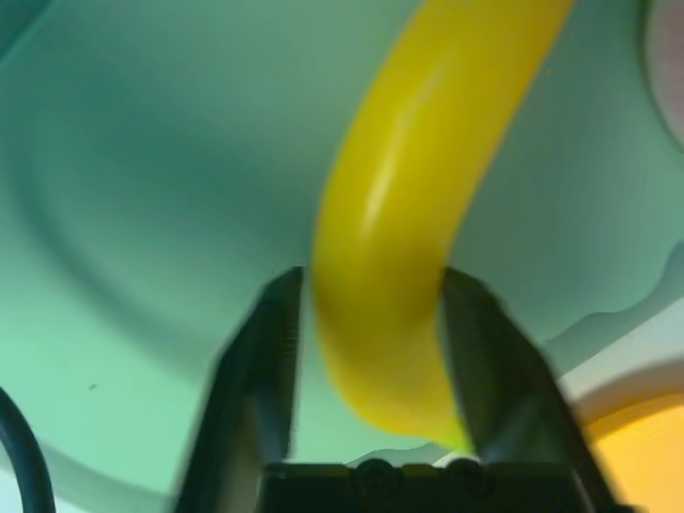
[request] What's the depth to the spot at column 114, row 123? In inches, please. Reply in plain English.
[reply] The spot at column 114, row 123 sits about 4.5 inches away.
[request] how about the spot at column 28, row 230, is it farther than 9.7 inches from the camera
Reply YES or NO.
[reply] NO
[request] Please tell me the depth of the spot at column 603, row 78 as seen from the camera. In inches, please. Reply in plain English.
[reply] 4.8 inches from the camera.
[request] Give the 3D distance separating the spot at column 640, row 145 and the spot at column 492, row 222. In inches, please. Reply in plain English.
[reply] Looks like 2.0 inches.
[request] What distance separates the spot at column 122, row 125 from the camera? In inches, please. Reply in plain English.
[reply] The spot at column 122, row 125 sits about 4.5 inches away.
